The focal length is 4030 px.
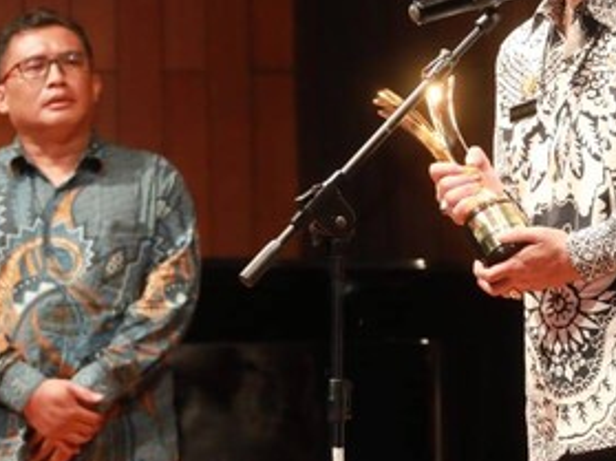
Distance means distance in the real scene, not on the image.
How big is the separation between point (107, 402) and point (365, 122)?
6.26 meters

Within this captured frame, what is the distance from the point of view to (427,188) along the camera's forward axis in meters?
14.1

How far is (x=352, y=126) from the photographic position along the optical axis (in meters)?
14.3

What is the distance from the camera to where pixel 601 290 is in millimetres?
5108

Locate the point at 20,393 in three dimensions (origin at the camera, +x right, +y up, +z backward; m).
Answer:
(-0.57, -0.32, -7.98)

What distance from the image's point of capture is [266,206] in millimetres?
12936

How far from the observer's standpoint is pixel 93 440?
812 cm

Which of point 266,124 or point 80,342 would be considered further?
point 266,124

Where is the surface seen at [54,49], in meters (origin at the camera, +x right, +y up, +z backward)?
(-0.54, 0.39, -8.64)

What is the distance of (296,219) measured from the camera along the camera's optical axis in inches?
270

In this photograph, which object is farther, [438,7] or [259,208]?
[259,208]

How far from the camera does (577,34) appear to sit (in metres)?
5.37

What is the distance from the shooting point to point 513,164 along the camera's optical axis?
5455 mm

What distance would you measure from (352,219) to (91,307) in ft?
4.88

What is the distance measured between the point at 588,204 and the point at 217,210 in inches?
306

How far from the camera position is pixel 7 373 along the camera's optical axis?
26.3ft

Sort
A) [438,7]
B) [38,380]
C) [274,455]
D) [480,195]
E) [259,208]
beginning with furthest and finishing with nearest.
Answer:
1. [259,208]
2. [274,455]
3. [38,380]
4. [438,7]
5. [480,195]

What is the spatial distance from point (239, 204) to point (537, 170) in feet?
25.0

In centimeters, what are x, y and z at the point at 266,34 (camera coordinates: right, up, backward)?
(-14, 64, -1309)

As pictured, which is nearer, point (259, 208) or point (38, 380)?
point (38, 380)

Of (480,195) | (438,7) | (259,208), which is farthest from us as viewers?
(259,208)

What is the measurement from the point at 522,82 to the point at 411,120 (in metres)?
0.45

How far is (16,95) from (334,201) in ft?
6.23
